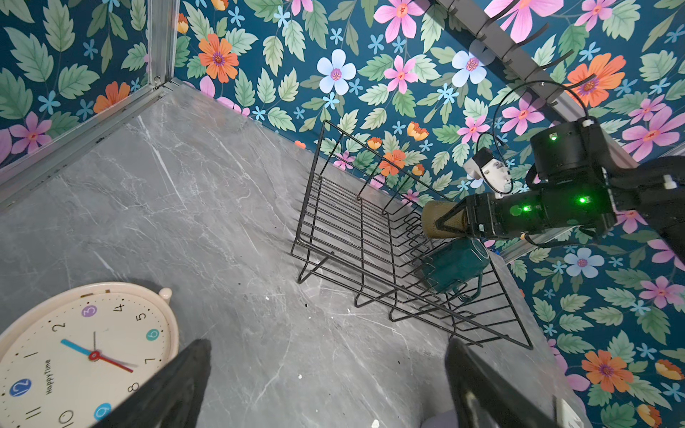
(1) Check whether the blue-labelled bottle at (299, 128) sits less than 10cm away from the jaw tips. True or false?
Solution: I can't see the blue-labelled bottle here.
